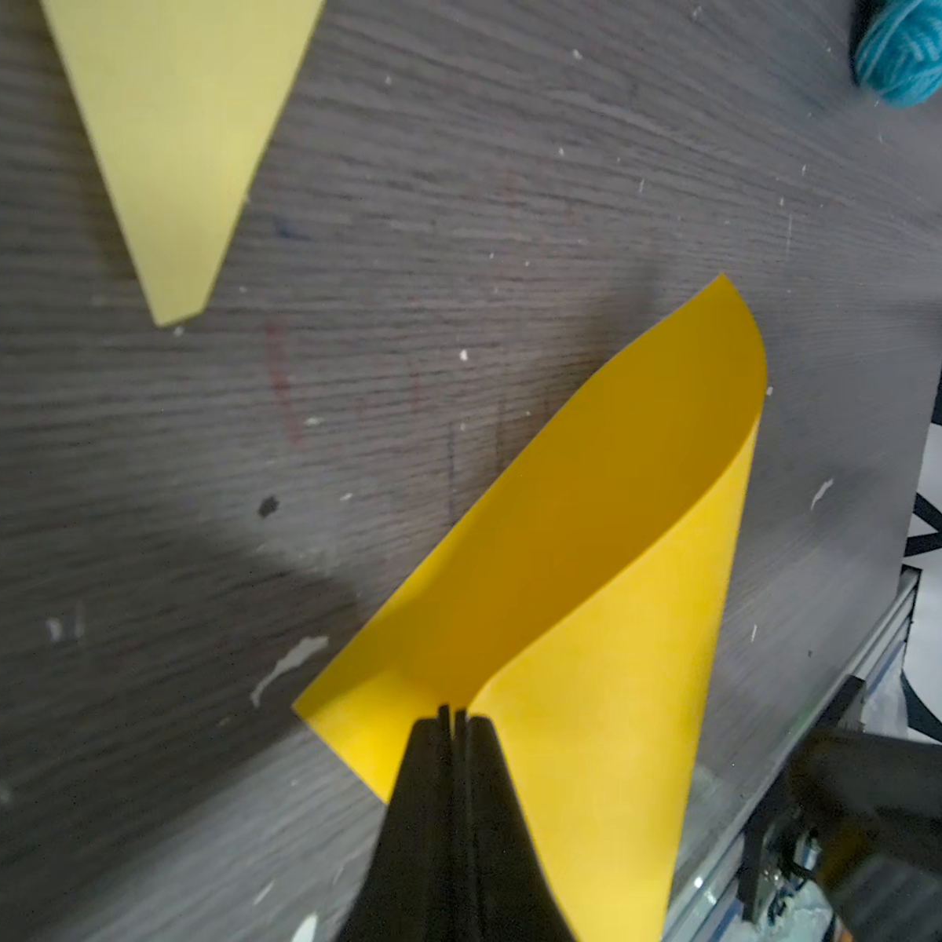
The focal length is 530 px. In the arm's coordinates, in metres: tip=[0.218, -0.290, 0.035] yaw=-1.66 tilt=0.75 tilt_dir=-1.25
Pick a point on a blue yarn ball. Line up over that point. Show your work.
Blue yarn ball: at (922, 37)
Where the gripper would land: (405, 719)
Error right in the image ~ 0.227 m
Error up in the image ~ 0.174 m
Image right, in the arm's axes = (cos(yaw), sin(yaw)) = (cos(-1.66), sin(-1.66)) = (-0.089, -0.996)
Image up, in the arm's axes = (-sin(yaw), cos(yaw)) = (0.996, -0.089)
Move = error right * image right + error up * image up = 0.227 * (-0.089, -0.996) + 0.174 * (0.996, -0.089) = (0.153, -0.242) m
Target = tip + move = (0.218, -0.290) + (0.153, -0.242) = (0.371, -0.532) m
Distance to move = sqrt(0.153**2 + (-0.242)**2) = 0.286 m
Lined up to begin with (within 0.02 m)? 0.286 >= 0.02, so no
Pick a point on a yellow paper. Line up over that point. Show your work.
Yellow paper: at (179, 70)
Where the gripper would land: (405, 719)
Error right in the image ~ -0.031 m
Error up in the image ~ 0.101 m
Image right, in the arm's axes = (cos(yaw), sin(yaw)) = (cos(-1.66), sin(-1.66)) = (-0.089, -0.996)
Image up, in the arm's axes = (-sin(yaw), cos(yaw)) = (0.996, -0.089)
Move = error right * image right + error up * image up = -0.031 * (-0.089, -0.996) + 0.101 * (0.996, -0.089) = (0.103, 0.022) m
Target = tip + move = (0.218, -0.290) + (0.103, 0.022) = (0.321, -0.268) m
Distance to move = sqrt(0.103**2 + 0.022**2) = 0.105 m
Lined up to begin with (within 0.02 m)? 0.105 >= 0.02, so no
